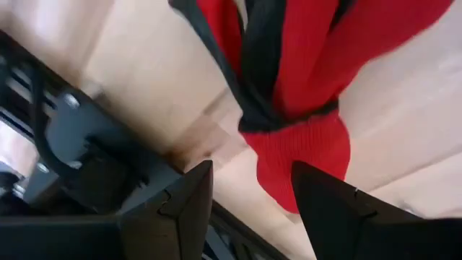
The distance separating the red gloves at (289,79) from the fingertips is 45 mm.
